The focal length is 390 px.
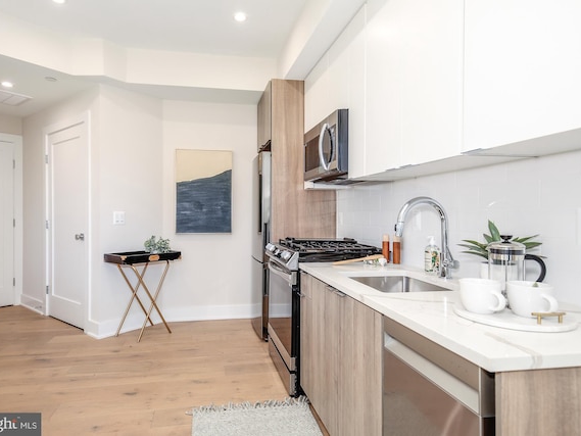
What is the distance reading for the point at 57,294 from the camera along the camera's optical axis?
431cm

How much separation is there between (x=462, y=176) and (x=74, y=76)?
3.32 m

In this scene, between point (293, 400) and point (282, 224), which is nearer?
point (293, 400)

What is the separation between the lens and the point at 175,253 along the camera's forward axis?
379 centimetres

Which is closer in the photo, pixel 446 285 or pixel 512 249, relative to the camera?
pixel 512 249

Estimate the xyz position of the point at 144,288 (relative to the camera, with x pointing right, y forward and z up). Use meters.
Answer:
(-1.41, 3.83, -0.68)

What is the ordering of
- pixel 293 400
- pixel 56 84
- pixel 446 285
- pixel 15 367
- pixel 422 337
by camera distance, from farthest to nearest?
pixel 56 84, pixel 15 367, pixel 293 400, pixel 446 285, pixel 422 337

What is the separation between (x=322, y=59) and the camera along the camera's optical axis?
2.91 m

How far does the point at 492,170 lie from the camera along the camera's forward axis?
5.40 feet

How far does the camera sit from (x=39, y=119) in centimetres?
459

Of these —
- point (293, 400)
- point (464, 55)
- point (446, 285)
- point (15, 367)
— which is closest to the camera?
point (464, 55)

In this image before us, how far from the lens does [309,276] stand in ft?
7.22

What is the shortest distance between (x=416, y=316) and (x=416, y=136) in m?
0.80

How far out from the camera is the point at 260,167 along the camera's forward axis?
3536 mm

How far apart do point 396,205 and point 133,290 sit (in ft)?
8.61

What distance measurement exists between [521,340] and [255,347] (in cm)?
275

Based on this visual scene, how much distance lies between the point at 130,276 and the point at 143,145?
1.32m

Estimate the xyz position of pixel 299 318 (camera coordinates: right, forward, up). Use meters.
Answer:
(0.06, 2.41, -0.61)

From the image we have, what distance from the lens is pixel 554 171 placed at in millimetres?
1355

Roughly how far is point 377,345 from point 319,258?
3.46 feet

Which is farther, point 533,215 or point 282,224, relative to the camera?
point 282,224

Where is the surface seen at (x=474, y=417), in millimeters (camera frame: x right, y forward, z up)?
(403, 853, -436)

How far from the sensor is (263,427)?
2126mm
